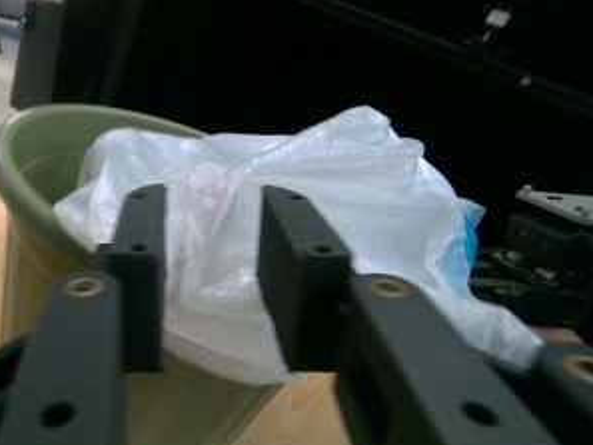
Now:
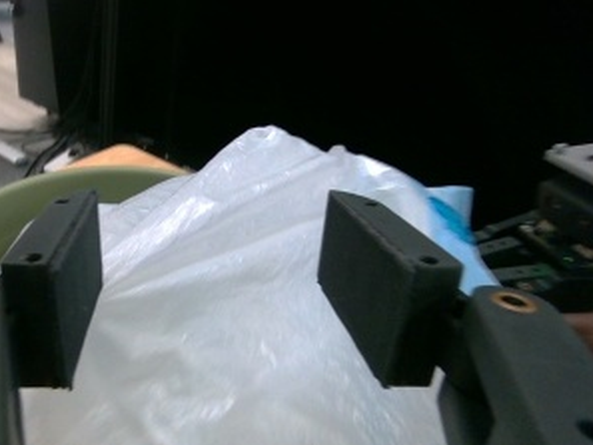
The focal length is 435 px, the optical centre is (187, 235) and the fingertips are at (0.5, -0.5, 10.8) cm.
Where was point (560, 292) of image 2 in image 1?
[526, 300]
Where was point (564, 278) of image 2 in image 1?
[531, 288]
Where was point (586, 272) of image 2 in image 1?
[547, 287]
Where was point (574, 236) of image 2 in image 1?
[536, 261]
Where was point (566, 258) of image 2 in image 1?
[532, 276]
